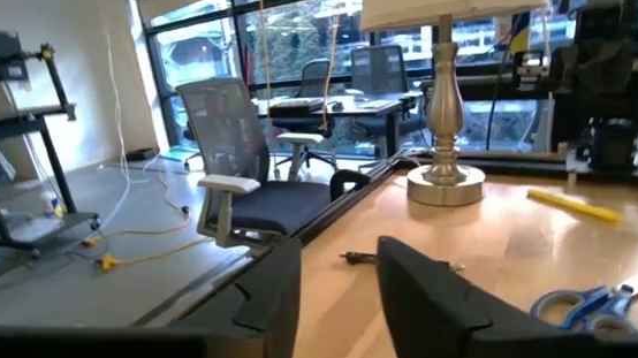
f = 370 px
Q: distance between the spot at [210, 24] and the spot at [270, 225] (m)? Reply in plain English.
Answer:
The distance from the spot at [210, 24] to the spot at [270, 225] is 3.88 m.
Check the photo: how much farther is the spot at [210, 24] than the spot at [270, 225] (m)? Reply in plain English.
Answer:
The camera's distance to the spot at [210, 24] is greater than its distance to the spot at [270, 225] by 3.02 m.
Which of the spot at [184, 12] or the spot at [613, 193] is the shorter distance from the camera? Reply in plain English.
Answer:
Of the spot at [184, 12] and the spot at [613, 193], the camera is closer to the spot at [613, 193].
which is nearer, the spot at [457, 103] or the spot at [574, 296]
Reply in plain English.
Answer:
In the depth comparison of the spot at [457, 103] and the spot at [574, 296], the closer one is the spot at [574, 296].
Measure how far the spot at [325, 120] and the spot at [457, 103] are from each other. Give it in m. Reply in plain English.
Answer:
The distance of the spot at [325, 120] from the spot at [457, 103] is about 2.38 m.
